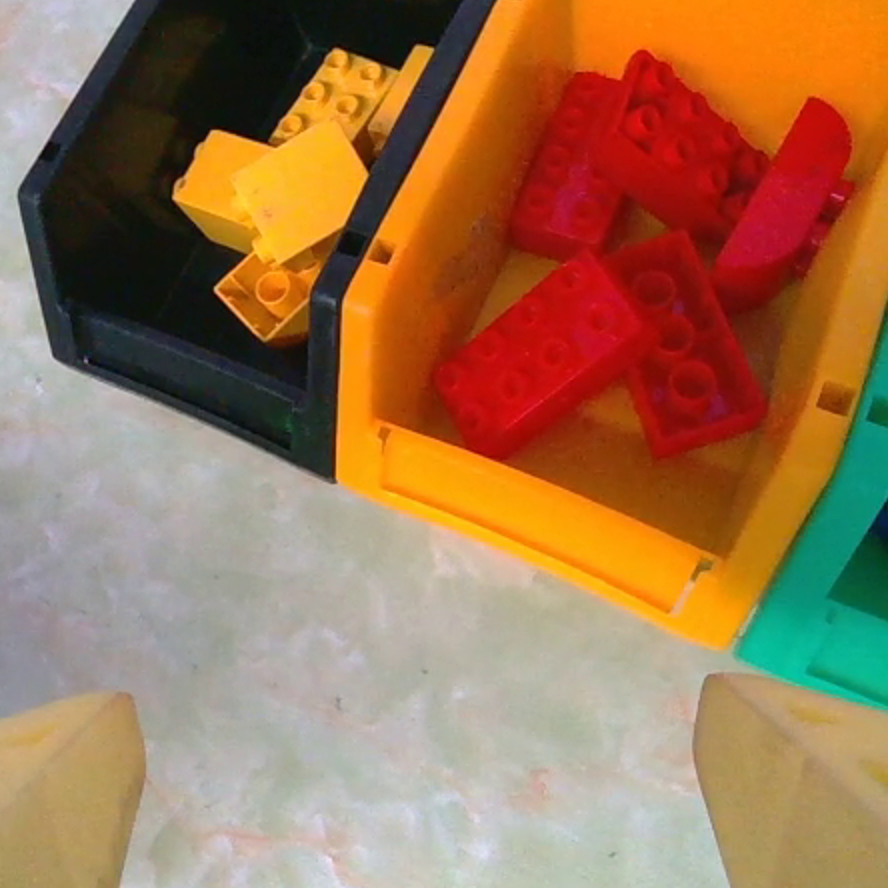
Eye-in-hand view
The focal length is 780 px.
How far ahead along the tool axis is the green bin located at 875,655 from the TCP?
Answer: Approx. 7.3 cm.
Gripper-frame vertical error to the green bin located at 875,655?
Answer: You'd move 5.6 cm down.
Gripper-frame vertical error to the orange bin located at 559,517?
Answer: The gripper should go 4.1 cm down.
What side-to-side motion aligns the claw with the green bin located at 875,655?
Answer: Probably 11.0 cm to the right.
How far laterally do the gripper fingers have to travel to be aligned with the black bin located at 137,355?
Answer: Just about 9.2 cm to the left.
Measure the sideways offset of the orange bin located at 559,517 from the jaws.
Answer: About 4.1 cm to the right, I think.
